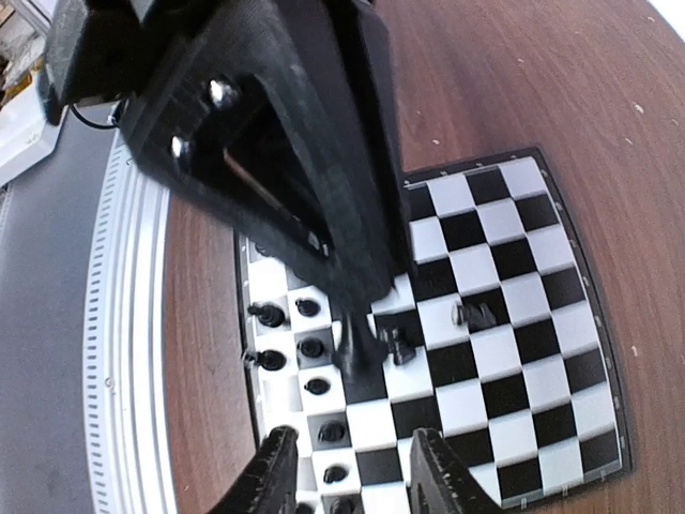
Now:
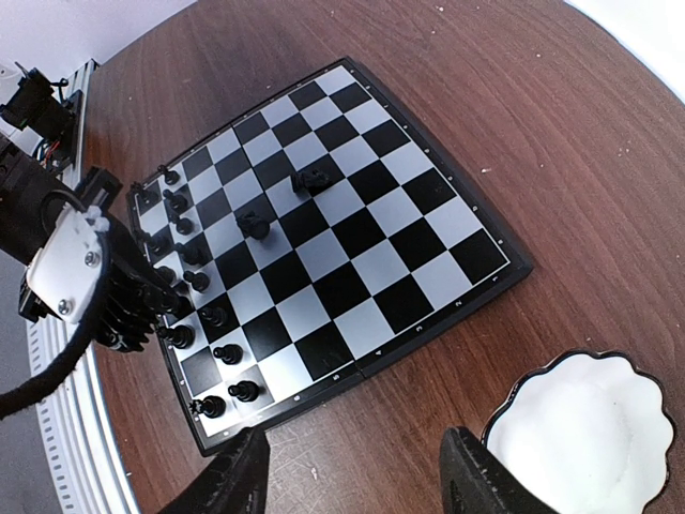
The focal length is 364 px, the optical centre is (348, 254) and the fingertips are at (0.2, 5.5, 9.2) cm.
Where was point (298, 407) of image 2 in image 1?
out of view
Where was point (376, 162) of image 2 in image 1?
[547, 319]
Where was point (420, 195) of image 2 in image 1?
[575, 372]
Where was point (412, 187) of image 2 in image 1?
[572, 363]
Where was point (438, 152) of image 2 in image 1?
[607, 325]
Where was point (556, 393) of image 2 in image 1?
out of view
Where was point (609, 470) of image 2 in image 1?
out of view
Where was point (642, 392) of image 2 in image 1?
out of view
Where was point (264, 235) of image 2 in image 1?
[405, 361]
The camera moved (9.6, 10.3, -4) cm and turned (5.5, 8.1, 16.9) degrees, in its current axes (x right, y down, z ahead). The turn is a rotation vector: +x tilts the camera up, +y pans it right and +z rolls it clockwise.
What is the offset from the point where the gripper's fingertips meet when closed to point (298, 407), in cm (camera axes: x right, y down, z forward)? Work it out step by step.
Same point in image 1: out of view, so can't triangulate
Estimated depth ≈ 23.4 cm
Right of the camera ≈ -3.4 cm
Down from the camera ≈ 10.5 cm
From the fingertips = (right, down, depth) - fingertips = (-3.4, 10.5, 23.4) - (0.2, 5.5, 9.2) = (-3.6, 5.0, 14.2) cm
Is that point where the fingertips would close? no
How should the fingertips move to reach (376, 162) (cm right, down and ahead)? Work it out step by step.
Same point in image 1: (547, 319)
Lens distortion: large, but it has little effect on this depth
With the camera's turn undone = (547, 319) rotated by (-5.5, -8.1, -16.9) degrees = (502, 299)
Parallax in y = 299 - 162 = 137 px
Pixels from centre = 299 - 254 = 45 px
Depth = (focal length × move down - pixels from centre × move ahead) / parallax = (364 × 10.3 - 45 × (-4)) / 137 = (3749.2 - (-180)) / 137 = 3929.2 / 137 = 28.7 cm
Right of the camera ≈ 2.3 cm
Down from the camera ≈ -7.4 cm
From the fingertips = (right, down, depth) - fingertips = (2.3, -7.4, 28.7) - (0.2, 5.5, 9.2) = (2.1, -12.9, 19.5) cm
Is that point where the fingertips would close? no
